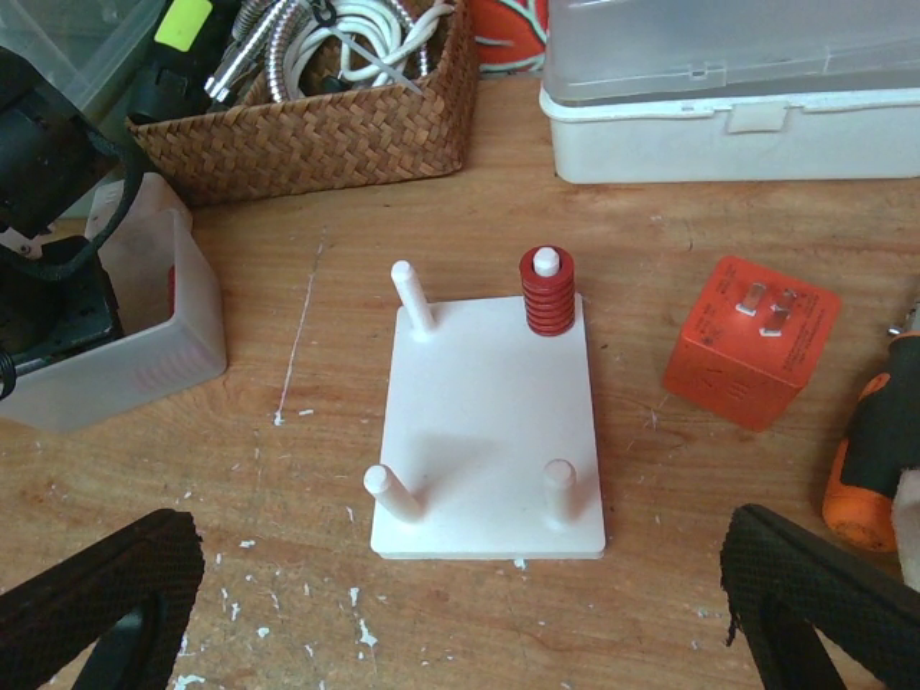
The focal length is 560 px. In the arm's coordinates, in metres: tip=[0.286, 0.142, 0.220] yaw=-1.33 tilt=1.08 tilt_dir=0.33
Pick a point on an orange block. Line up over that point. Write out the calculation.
Orange block: pixel (755, 331)
Where the gripper would land: (536, 657)
Gap right in the picture: about 0.119 m
Gap up in the picture: about 0.131 m
Picture right, in the arm's axes = (cos(yaw), sin(yaw)) = (cos(-1.33), sin(-1.33)) = (0.238, -0.971)
Picture up, in the arm's axes = (-sin(yaw), cos(yaw)) = (0.971, 0.238)
Move = gap right * picture right + gap up * picture up = 0.119 * (0.238, -0.971) + 0.131 * (0.971, 0.238) = (0.156, -0.084) m
Goal = tip + move = (0.286, 0.142) + (0.156, -0.084) = (0.442, 0.058) m
Distance to move = sqrt(0.156^2 + (-0.084)^2) = 0.177 m
Lined up to begin with (within 0.02 m)? 0.177 >= 0.02, so no
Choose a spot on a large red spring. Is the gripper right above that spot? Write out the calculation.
Large red spring: pixel (548, 281)
Where the gripper would land: (536, 657)
Gap right in the picture: about 0.023 m
Gap up in the picture: about 0.170 m
Picture right, in the arm's axes = (cos(yaw), sin(yaw)) = (cos(-1.33), sin(-1.33)) = (0.238, -0.971)
Picture up, in the arm's axes = (-sin(yaw), cos(yaw)) = (0.971, 0.238)
Move = gap right * picture right + gap up * picture up = 0.023 * (0.238, -0.971) + 0.170 * (0.971, 0.238) = (0.171, 0.018) m
Goal = tip + move = (0.286, 0.142) + (0.171, 0.018) = (0.457, 0.160) m
Distance to move = sqrt(0.171^2 + 0.018^2) = 0.172 m
Lined up (within 0.02 m)? 0.172 >= 0.02, so no
